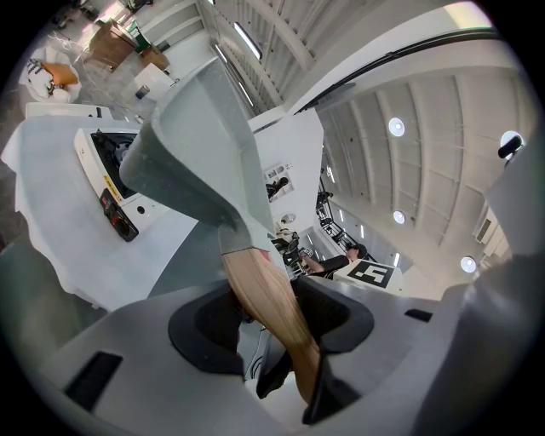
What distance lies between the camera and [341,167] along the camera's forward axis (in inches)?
275.51

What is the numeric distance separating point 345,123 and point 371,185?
3.416 m

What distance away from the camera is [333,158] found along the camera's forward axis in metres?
7.129

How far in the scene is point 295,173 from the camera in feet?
13.253

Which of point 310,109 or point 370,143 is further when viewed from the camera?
point 370,143

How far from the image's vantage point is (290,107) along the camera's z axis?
2154 mm

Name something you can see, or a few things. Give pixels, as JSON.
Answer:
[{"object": "wooden handle", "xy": [270, 306]}]

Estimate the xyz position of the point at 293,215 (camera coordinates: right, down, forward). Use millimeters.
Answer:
(825, -9, 4734)

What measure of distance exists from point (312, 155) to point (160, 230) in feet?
14.745

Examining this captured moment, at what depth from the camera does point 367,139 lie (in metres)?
4.448

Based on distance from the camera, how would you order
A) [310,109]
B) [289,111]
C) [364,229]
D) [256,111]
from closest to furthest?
1. [289,111]
2. [310,109]
3. [256,111]
4. [364,229]

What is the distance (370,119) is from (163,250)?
273.06 inches

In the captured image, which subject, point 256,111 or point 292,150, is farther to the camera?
point 256,111

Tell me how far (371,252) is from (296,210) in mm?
5590

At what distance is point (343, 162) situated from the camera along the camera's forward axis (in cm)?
657.4

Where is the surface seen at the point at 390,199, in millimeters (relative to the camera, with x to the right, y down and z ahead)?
(5792, -799, 4891)

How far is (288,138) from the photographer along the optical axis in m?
3.548

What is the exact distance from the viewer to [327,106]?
4.010 metres
